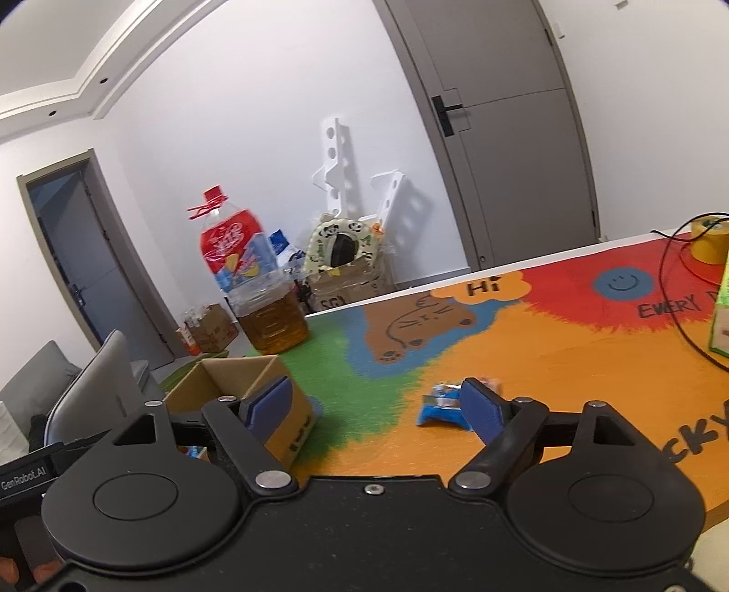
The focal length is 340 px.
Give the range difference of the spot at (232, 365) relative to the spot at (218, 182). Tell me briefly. Around -1.6 m, I think.
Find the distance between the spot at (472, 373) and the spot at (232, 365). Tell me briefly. approx 0.3 m
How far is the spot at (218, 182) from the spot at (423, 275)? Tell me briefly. About 1.5 m apart.
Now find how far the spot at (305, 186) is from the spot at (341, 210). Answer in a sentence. That's roughly 0.3 m.
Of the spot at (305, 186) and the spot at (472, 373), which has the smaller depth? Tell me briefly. The spot at (472, 373), it seems.
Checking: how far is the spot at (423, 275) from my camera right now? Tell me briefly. 2.1 m.
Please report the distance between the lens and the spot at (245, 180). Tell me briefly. Approximately 2.0 m.
